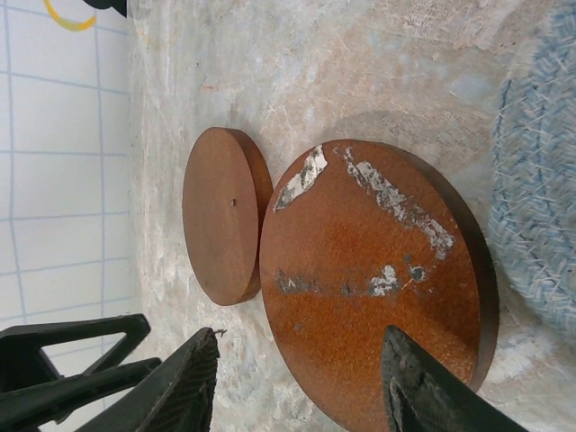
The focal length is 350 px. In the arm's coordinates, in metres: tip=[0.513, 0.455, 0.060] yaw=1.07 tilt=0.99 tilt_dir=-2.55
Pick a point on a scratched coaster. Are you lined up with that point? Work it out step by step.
Scratched coaster: pixel (378, 279)
Going straight down, the gripper lands at: (383, 318)
Gap right in the picture ≈ -0.002 m
Gap up in the picture ≈ 0.012 m
Picture right, in the arm's axes = (cos(yaw), sin(yaw)) = (cos(1.07), sin(1.07)) = (0.480, 0.877)
Picture up, in the arm's axes = (-sin(yaw), cos(yaw)) = (-0.877, 0.480)
Move = gap right × picture right + gap up × picture up = -0.002 × (0.480, 0.877) + 0.012 × (-0.877, 0.480) = (-0.011, 0.004) m
New position = tip + move = (0.513, 0.455) + (-0.011, 0.004) = (0.502, 0.459) m
Distance to move = √((-0.011)² + 0.004²) = 0.012 m
Lined up (within 0.02 m)? 0.012 < 0.02, so yes
